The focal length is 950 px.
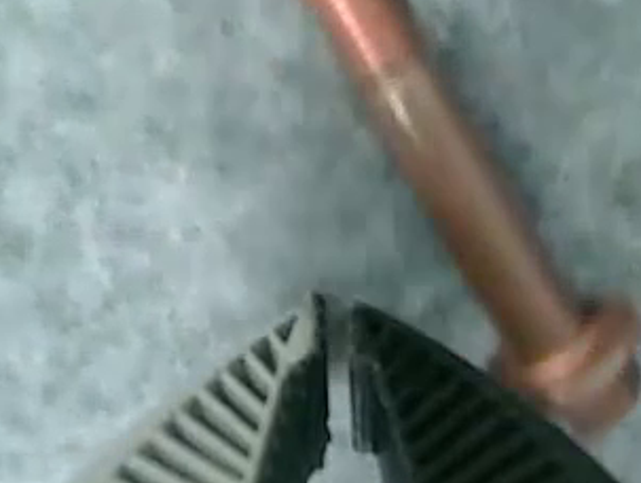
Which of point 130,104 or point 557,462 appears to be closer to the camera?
point 557,462

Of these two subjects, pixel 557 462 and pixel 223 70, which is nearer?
pixel 557 462

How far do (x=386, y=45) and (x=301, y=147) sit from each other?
0.018 m

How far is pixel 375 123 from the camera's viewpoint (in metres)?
0.119

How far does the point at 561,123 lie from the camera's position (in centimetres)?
11.7

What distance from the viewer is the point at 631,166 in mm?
118

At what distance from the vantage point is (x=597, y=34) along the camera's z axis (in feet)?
0.370

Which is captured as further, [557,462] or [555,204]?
[555,204]

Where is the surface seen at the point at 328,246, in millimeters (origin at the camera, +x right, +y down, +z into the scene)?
(1, 1, 128)

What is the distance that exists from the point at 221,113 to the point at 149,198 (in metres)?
0.015

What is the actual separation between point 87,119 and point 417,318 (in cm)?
5.0

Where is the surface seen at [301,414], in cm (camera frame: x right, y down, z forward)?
(-0.2, 1.9, 11.0)

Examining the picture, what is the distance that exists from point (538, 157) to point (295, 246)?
34 mm

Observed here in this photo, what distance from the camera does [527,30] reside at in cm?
11.4

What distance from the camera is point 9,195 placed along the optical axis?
0.132 m

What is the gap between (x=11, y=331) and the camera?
13.9 cm

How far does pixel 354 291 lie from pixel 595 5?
49mm

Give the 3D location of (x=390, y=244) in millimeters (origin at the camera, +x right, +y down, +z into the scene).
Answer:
(9, 0, 126)

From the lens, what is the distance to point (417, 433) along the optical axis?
0.102 metres

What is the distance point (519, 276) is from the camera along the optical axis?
0.118 metres

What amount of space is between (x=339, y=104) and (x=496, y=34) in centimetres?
2.2
